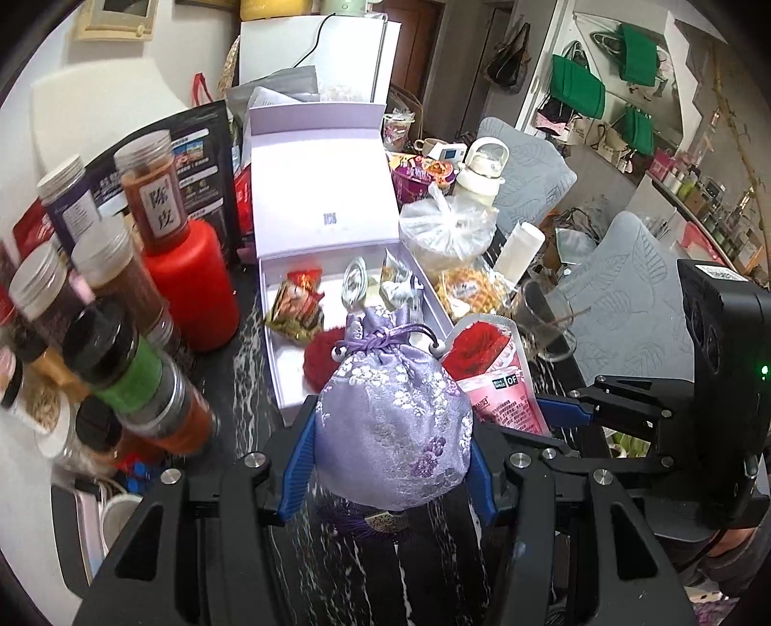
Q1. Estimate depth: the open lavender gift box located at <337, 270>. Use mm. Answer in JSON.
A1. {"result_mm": 450}

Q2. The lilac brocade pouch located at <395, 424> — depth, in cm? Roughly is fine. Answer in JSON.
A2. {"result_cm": 9}

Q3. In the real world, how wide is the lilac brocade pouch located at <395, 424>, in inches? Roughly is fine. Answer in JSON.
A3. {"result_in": 2}

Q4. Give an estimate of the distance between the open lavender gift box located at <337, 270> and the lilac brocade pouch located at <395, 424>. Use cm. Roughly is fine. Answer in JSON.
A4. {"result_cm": 39}

